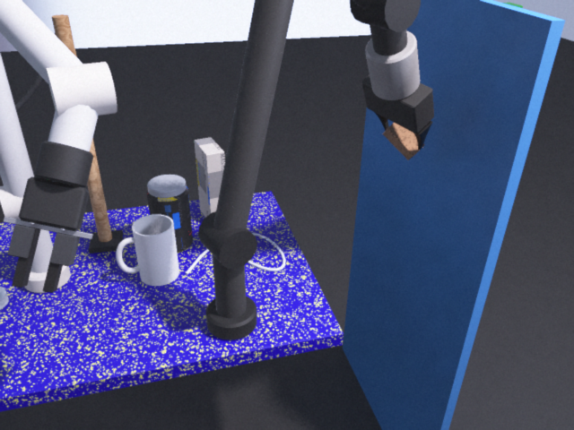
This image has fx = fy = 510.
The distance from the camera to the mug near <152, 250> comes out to 0.913 meters.
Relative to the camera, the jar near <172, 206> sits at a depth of 0.981 meters.
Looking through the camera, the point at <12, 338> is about 0.836 meters away.
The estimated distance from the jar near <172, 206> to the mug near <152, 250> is 0.107 meters.
